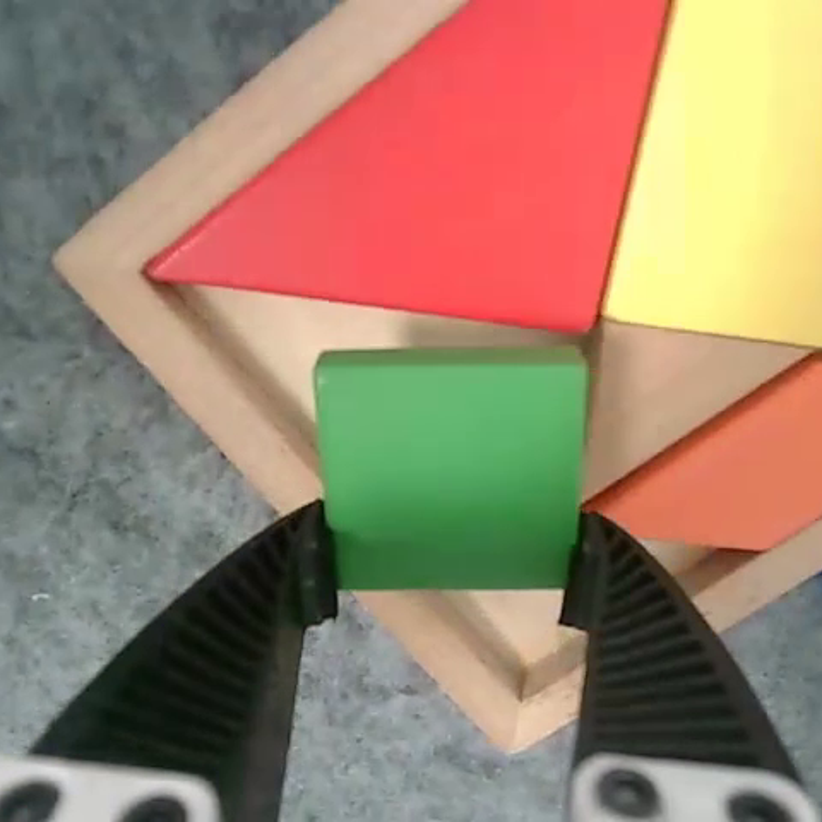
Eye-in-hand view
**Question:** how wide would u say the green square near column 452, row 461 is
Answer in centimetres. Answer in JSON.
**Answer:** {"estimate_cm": 3.8}

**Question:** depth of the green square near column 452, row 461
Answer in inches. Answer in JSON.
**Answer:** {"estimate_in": 4.4}

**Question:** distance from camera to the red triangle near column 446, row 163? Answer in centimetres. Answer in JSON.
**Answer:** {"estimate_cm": 11.4}

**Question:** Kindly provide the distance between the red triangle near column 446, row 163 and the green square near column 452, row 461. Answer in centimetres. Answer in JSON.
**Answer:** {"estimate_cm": 4.4}

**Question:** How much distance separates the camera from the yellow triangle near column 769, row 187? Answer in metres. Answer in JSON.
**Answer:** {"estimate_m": 0.115}

